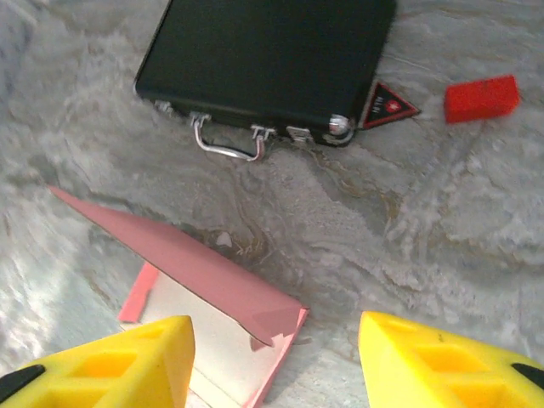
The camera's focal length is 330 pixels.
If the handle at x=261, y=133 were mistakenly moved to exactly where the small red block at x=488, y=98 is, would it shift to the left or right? Right.
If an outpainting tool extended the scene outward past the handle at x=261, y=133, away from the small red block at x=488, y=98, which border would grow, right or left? Left.
